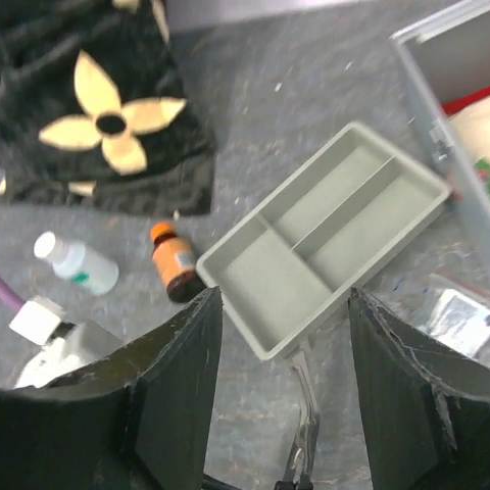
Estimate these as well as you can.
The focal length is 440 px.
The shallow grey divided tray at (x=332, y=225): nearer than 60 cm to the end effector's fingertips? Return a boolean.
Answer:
true
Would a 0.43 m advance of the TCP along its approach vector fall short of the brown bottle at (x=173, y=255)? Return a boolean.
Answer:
false
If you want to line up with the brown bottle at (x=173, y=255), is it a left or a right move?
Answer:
left
